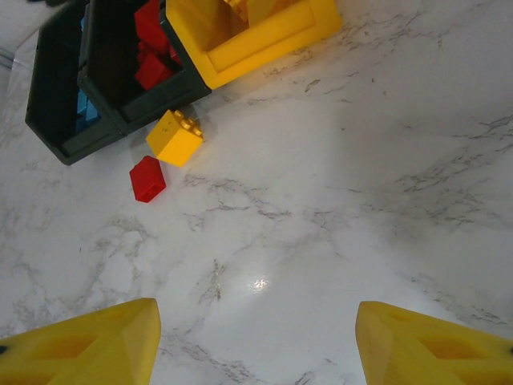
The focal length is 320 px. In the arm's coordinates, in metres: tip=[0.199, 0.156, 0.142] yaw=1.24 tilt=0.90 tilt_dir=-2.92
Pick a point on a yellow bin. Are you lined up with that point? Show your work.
Yellow bin: pixel (264, 40)
Where the gripper would land, going straight down: (373, 303)
Offset right in the image ≈ -0.051 m
Offset up in the image ≈ 0.192 m
Image right, in the arm's axes = (cos(yaw), sin(yaw)) = (cos(1.24), sin(1.24)) = (0.325, 0.946)
Image up, in the arm's axes = (-sin(yaw), cos(yaw)) = (-0.946, 0.325)
Move = offset right × image right + offset up × image up = -0.051 × (0.325, 0.946) + 0.192 × (-0.946, 0.325) = (-0.198, 0.014) m
Goal = tip + move = (0.199, 0.156) + (-0.198, 0.014) = (0.001, 0.170) m
Length of the move = √((-0.198)² + 0.014²) = 0.198 m
Lined up (within 0.02 m)? 0.198 ≥ 0.02, so no
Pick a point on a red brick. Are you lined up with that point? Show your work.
Red brick: pixel (148, 178)
Where the gripper would land, going straight down: (373, 303)
Offset right in the image ≈ -0.205 m
Offset up in the image ≈ 0.116 m
Image right, in the arm's axes = (cos(yaw), sin(yaw)) = (cos(1.24), sin(1.24)) = (0.325, 0.946)
Image up, in the arm's axes = (-sin(yaw), cos(yaw)) = (-0.946, 0.325)
Move = offset right × image right + offset up × image up = -0.205 × (0.325, 0.946) + 0.116 × (-0.946, 0.325) = (-0.176, -0.156) m
Goal = tip + move = (0.199, 0.156) + (-0.176, -0.156) = (0.023, 0.000) m
Length of the move = √((-0.176)² + (-0.156)²) = 0.235 m
Lined up (within 0.02 m)? 0.235 ≥ 0.02, so no
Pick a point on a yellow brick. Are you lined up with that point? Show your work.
Yellow brick: pixel (175, 136)
Where the gripper would land, going straight down: (373, 303)
Offset right in the image ≈ -0.152 m
Offset up in the image ≈ 0.141 m
Image right, in the arm's axes = (cos(yaw), sin(yaw)) = (cos(1.24), sin(1.24)) = (0.325, 0.946)
Image up, in the arm's axes = (-sin(yaw), cos(yaw)) = (-0.946, 0.325)
Move = offset right × image right + offset up × image up = -0.152 × (0.325, 0.946) + 0.141 × (-0.946, 0.325) = (-0.183, -0.098) m
Goal = tip + move = (0.199, 0.156) + (-0.183, -0.098) = (0.016, 0.058) m
Length of the move = √((-0.183)² + (-0.098)²) = 0.208 m
Lined up (within 0.02 m)? 0.208 ≥ 0.02, so no
